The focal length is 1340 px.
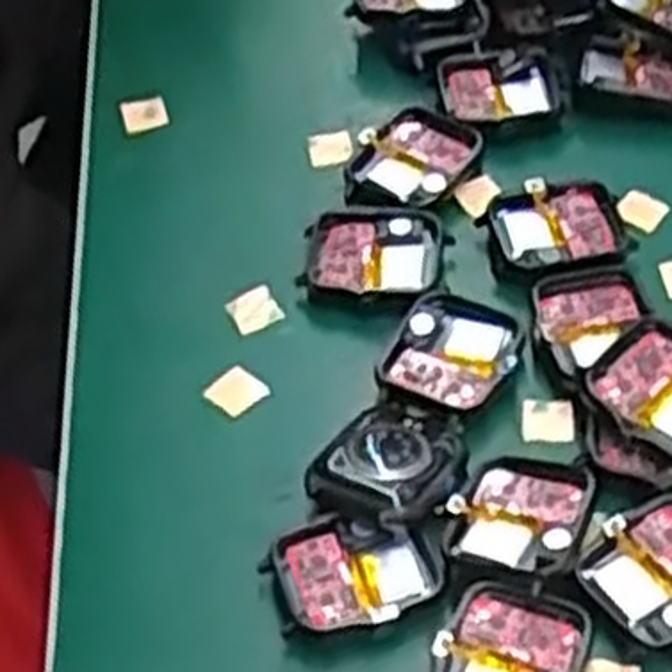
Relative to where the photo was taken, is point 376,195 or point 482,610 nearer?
point 482,610

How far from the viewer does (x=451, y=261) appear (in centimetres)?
45.2

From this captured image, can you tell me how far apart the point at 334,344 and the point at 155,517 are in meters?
0.083

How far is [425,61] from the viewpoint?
507 mm

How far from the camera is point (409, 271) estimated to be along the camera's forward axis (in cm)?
44.6

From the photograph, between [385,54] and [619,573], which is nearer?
[619,573]

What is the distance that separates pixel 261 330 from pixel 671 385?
0.133m

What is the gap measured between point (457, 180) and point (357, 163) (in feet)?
0.118

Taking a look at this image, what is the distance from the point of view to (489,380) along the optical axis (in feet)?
1.334

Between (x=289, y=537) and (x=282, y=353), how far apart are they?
0.079 metres

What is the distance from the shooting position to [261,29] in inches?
21.09

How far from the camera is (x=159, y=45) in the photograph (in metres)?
0.530

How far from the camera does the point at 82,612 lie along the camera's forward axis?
36.7 centimetres

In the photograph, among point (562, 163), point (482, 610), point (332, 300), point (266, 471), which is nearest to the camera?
point (482, 610)

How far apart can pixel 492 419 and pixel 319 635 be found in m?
0.089

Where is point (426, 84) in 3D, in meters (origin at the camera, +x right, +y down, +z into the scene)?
(0.034, -0.091, 0.502)

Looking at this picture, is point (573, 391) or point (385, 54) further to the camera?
point (385, 54)

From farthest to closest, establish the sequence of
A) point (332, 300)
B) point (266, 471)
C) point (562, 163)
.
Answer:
point (562, 163) → point (332, 300) → point (266, 471)

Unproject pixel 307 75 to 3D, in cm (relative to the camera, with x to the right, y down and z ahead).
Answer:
(-1.0, -9.6, 51.6)

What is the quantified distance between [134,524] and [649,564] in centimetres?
14.7

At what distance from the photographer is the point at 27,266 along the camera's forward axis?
2.407 ft

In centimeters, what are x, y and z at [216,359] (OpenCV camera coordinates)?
(-3.8, 0.8, 43.2)

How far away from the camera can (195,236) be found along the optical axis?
0.468 m
